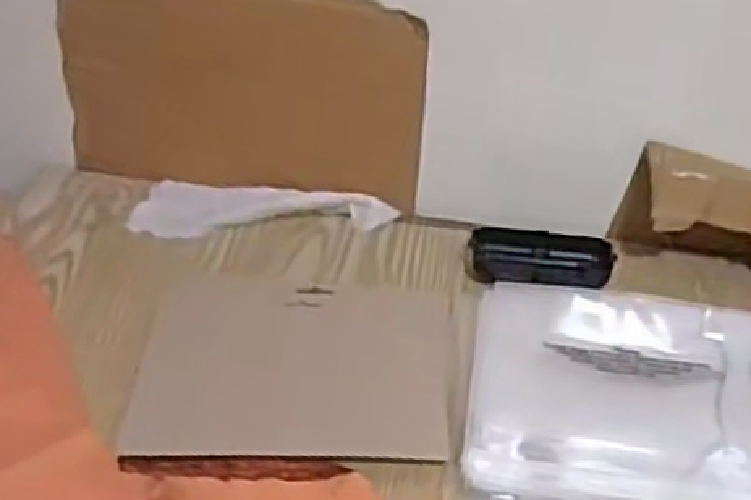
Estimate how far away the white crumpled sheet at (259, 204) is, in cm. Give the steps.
Opposite edges: (131, 211), (399, 211)
Actual size ≈ 20.6 cm
Size in pixels = 399 - 131 = 268 px
Focal length ≈ 1040 px
Distance = focal length · actual size / size in pixels = 1040 · 20.6 / 268 = 79.9 cm
